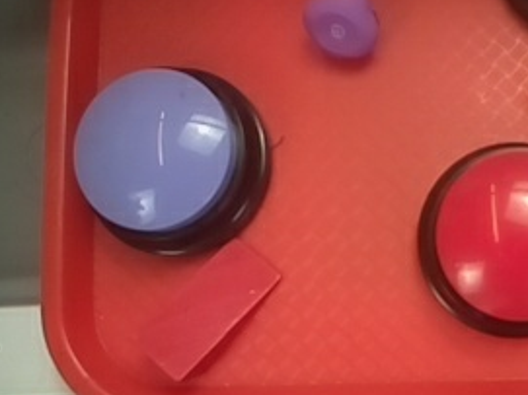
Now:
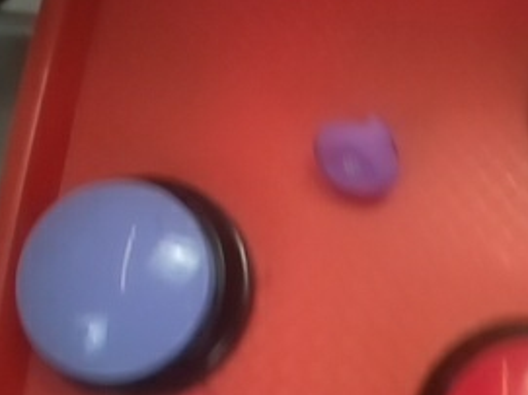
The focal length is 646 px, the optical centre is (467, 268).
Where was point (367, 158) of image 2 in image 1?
[349, 20]
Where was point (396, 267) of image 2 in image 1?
[389, 117]
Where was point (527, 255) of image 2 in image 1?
[501, 93]
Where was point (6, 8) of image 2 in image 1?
out of view
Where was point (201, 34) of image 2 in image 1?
out of view
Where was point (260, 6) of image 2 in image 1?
out of view
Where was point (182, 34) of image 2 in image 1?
out of view
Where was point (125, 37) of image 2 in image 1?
out of view
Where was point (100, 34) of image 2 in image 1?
out of view
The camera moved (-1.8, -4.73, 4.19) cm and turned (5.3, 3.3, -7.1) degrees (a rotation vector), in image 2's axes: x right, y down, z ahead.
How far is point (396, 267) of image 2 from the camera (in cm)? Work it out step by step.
In image 1: (389, 117)
Lens distortion: small
Without the rotation = (389, 117) rotated by (-5.3, -3.3, 7.1) degrees = (368, 167)
Shift in y = 167 - 267 = -100 px
Pixels from centre = 167 - 268 = -101 px
Depth = (focal length * move down - pixels from centre * move ahead) / shift = (646 * (-4.73) - (-101) * 4.19) / (-100) = (-3055.58 - (-423.19)) / (-100) = -2632.39 / (-100) = 26.3 cm
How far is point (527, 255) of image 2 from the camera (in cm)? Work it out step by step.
In image 1: (501, 93)
Lens distortion: small
Without the rotation = (501, 93) rotated by (-5.3, -3.3, 7.1) degrees = (481, 159)
Shift in y = 159 - 255 = -96 px
Pixels from centre = 159 - 268 = -109 px
Depth = (focal length * move down - pixels from centre * move ahead) / shift = (646 * (-4.73) - (-109) * 4.19) / (-96) = (-3055.58 - (-456.71)) / (-96) = -2598.87 / (-96) = 27.1 cm
